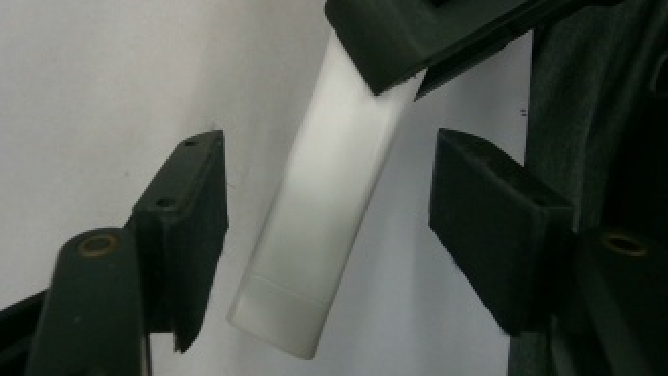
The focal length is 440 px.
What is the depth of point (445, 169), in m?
0.095
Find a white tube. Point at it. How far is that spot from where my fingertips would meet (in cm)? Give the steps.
Where the fingertips would meet: at (331, 161), depth ~ 11.4 cm
White tube: at (289, 283), depth ~ 8.7 cm
Ahead = object depth - fingertip depth = 8.7 - 11.4 = -2.7 cm
Right of the fingertips ~ -1.1 cm
Down from the fingertips ~ 2.2 cm
Straight-line distance = sqrt(ahead**2 + right**2 + down**2) = sqrt((-2.7)**2 + (-1.1)**2 + 2.2**2) = 3.7 cm
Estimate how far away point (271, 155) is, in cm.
15.8
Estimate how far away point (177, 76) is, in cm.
16.0
